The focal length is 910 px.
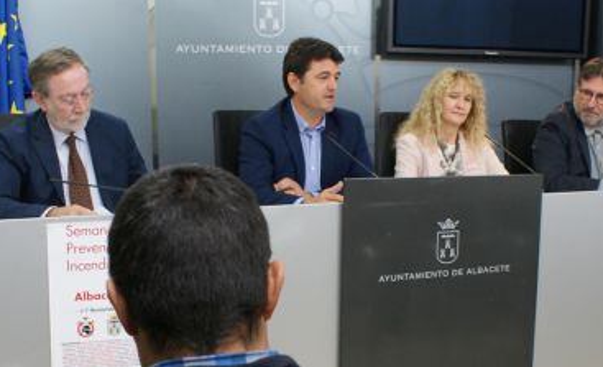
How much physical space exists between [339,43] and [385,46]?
267mm

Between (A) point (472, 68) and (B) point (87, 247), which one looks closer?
(B) point (87, 247)

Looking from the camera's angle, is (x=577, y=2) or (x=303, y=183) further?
(x=577, y=2)

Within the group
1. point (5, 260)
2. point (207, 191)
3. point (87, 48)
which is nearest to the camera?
point (207, 191)

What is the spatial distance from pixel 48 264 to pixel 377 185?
93 centimetres

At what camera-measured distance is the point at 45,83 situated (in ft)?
9.77

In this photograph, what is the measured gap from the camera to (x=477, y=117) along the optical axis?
369cm

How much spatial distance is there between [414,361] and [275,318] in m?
0.49

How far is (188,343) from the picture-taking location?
0.88 m

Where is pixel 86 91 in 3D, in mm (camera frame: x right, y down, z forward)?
(-697, -295, 2999)

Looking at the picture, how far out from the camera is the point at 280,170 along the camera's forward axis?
3.46 metres

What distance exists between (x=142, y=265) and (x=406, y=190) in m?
1.81

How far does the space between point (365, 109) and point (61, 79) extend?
265cm

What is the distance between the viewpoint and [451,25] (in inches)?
210

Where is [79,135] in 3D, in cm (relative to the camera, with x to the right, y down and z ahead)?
(-75, -16, 313)

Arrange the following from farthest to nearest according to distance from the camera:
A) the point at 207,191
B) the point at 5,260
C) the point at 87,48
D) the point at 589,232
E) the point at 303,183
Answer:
the point at 87,48
the point at 303,183
the point at 589,232
the point at 5,260
the point at 207,191

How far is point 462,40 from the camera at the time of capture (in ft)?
17.6

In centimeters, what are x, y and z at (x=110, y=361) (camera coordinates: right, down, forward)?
(-50, 46, 236)

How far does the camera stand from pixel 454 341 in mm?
2783

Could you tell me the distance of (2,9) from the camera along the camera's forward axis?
444 cm

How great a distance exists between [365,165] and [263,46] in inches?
66.4

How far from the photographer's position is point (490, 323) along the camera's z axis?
2830 millimetres

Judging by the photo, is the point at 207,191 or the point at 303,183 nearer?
the point at 207,191
